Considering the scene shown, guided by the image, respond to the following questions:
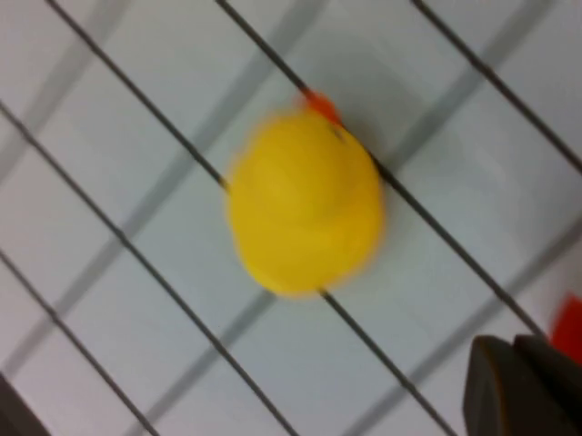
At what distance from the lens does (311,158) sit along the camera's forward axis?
140 millimetres

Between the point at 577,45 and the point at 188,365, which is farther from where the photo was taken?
the point at 188,365

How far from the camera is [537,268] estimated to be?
0.162m

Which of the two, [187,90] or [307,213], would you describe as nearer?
[307,213]

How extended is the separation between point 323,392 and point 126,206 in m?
0.094

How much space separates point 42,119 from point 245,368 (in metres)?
0.117

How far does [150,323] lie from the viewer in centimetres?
19.9

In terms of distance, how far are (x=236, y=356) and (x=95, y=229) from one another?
0.227 feet

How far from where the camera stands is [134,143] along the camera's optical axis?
0.195 m

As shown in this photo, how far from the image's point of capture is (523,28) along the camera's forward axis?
15.7cm

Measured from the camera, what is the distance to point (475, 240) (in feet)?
0.543

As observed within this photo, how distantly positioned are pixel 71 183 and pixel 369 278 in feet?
0.372

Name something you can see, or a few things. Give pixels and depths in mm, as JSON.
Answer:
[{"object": "yellow rubber duck", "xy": [305, 203], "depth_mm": 140}]

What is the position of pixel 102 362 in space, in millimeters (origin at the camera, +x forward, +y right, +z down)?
(205, -67, 52)

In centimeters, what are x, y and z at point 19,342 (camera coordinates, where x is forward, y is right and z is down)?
(21.3, -10.1, 4.6)

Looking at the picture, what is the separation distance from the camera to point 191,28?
18.7 cm

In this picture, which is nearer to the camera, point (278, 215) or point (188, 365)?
point (278, 215)

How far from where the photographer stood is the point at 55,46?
199mm
